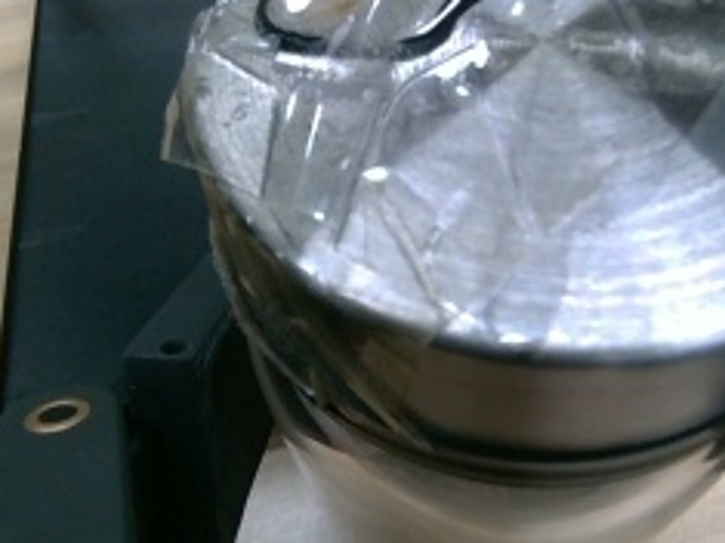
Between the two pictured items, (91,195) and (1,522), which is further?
(91,195)

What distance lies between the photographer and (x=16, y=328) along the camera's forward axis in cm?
17.3

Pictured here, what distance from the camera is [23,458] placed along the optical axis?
0.212 feet

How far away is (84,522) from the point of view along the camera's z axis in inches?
2.24

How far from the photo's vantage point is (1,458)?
6.5 cm

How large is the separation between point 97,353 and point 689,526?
0.467 feet

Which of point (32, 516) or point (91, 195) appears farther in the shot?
point (91, 195)

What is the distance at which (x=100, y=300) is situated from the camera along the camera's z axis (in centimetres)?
17.5

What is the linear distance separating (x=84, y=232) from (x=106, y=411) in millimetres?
130

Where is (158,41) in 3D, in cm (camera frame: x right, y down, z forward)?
(-6.8, -7.8, 23.0)

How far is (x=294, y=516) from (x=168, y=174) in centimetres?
10.2

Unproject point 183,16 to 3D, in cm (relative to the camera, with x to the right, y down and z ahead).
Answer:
(-6.2, -8.9, 23.6)

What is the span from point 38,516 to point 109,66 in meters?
0.20

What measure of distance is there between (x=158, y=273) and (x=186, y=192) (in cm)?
2.7

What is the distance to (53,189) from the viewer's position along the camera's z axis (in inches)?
7.75

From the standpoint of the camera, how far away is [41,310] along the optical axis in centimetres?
17.5

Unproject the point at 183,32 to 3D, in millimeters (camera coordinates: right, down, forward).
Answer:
(-60, -82, 231)

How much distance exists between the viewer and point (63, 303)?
176 millimetres

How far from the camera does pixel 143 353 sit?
0.242 ft
